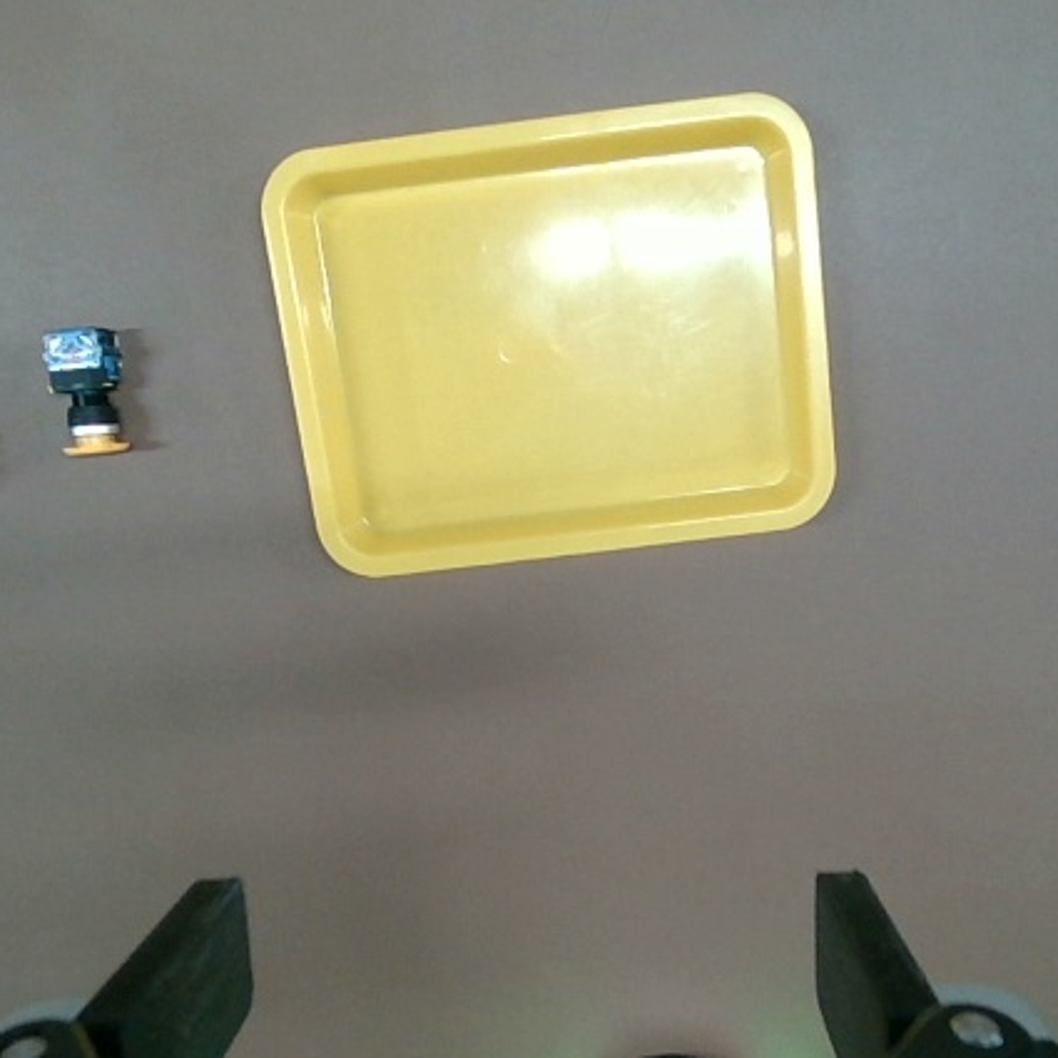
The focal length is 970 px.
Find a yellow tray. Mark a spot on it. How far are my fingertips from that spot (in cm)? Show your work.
Where the fingertips would meet: pixel (532, 890), depth ≈ 16.4 cm
Yellow tray: pixel (553, 322), depth ≈ 61.7 cm
Ahead = object depth − fingertip depth = 61.7 − 16.4 = 45.3 cm
Right of the fingertips ≈ -1.6 cm
Down from the fingertips ≈ -19.9 cm
Straight-line distance = √(ahead² + right² + down²) = √(45.3² + (-1.6)² + (-19.9)²) = 49.5 cm
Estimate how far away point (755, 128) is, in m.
0.578
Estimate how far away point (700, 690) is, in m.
0.665
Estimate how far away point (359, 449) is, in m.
0.635
